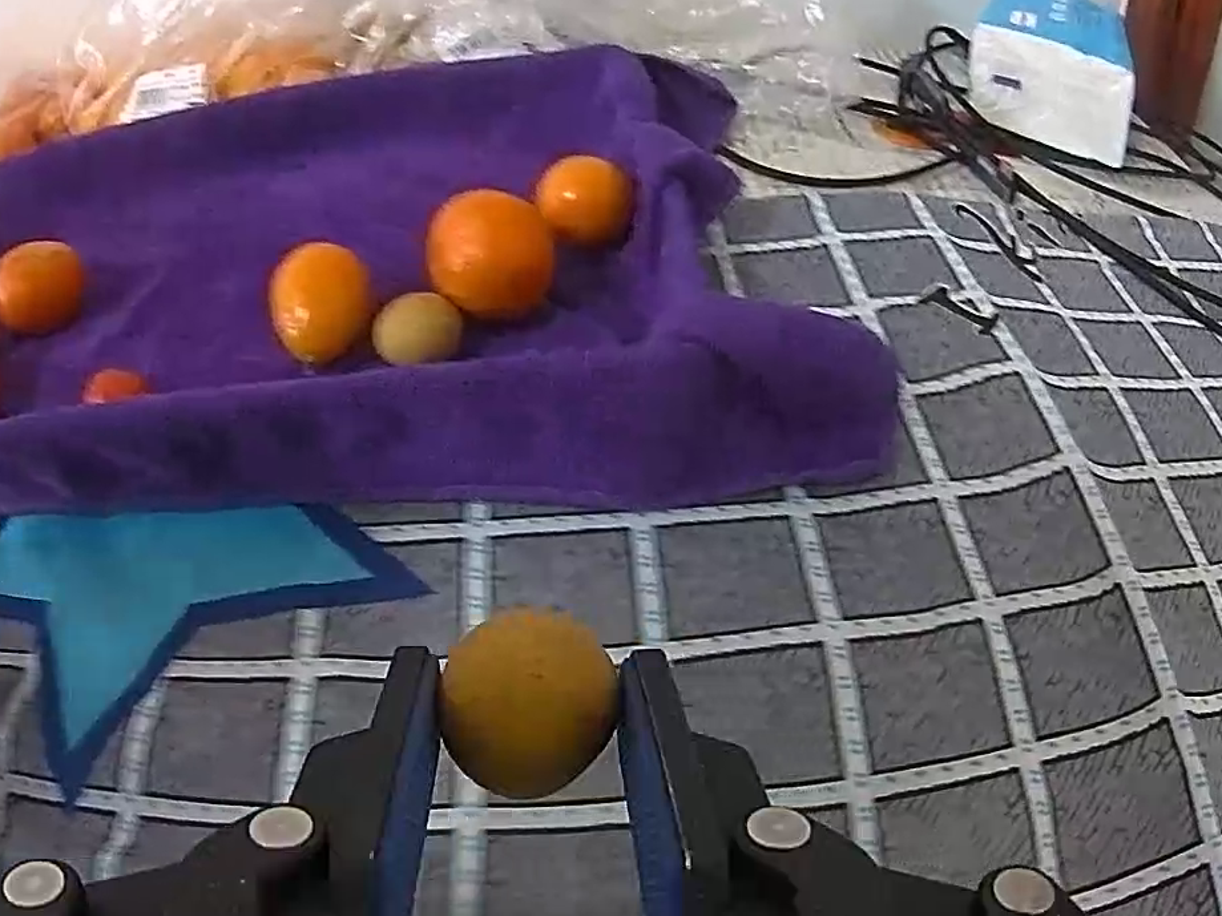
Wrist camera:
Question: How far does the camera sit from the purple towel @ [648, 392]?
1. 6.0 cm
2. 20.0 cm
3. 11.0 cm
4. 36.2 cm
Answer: 2.

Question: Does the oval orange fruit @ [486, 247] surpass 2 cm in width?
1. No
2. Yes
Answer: 2.

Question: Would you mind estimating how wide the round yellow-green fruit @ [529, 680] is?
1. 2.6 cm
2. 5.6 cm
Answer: 1.

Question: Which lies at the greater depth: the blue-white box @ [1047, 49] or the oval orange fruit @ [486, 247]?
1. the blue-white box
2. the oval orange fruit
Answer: 1.

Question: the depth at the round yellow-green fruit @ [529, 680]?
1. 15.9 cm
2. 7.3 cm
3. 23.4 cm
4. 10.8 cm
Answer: 4.

